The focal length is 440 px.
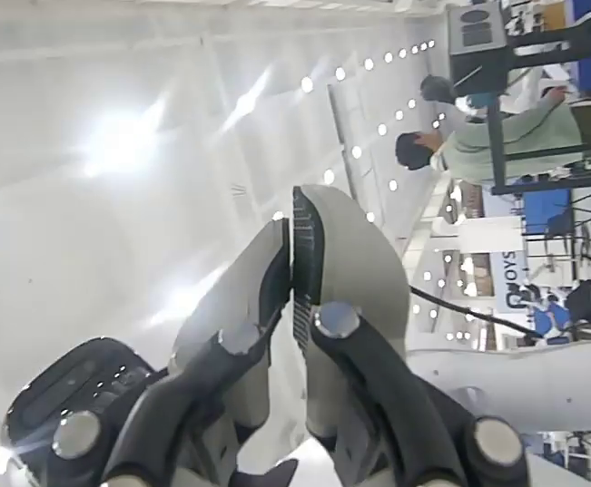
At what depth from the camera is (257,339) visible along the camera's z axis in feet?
0.291

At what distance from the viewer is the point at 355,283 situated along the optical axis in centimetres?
10.5

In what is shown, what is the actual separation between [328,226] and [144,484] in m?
0.068

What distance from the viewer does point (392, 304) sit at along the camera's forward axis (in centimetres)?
10.5

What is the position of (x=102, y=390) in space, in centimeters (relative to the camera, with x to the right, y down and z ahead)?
(-18.5, 14.3, 41.3)

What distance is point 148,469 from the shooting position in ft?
0.210

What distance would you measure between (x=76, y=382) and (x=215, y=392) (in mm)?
402

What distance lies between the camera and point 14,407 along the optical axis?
37.6 cm

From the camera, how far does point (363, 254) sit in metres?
0.107

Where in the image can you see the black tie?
(463, 309)

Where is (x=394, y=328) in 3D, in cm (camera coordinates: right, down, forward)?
(2.3, 2.0, 10.4)

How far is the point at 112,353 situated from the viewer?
45.4 centimetres

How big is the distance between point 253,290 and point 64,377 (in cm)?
39.6

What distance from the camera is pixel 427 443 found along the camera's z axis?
6.8cm
